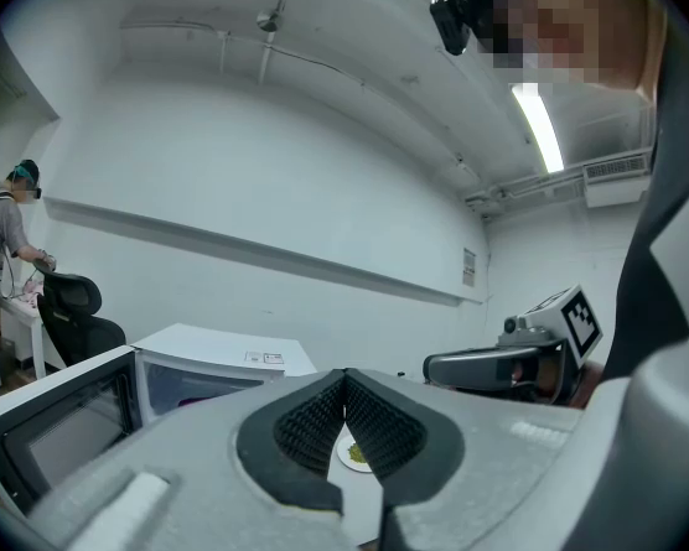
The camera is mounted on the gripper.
From where the picture was taken, the point at 279,240 is about 1.33 meters away.
Looking through the camera, the point at 374,186 is about 1.75 meters away.
The estimated depth of the point at 410,291 from the camera is 2.07 meters.
In camera coordinates, the point at 464,243 has a depth of 2.46 meters.
The extra depth of the point at 265,133 over the point at 176,290 is 0.19 meters.
The camera's distance to the point at 254,374 comes out to 0.36 meters.
The point at 176,290 and the point at 374,186 are 1.93 meters apart.
The segment joining the point at 265,133 and the point at 464,243 has a length of 2.78 meters.
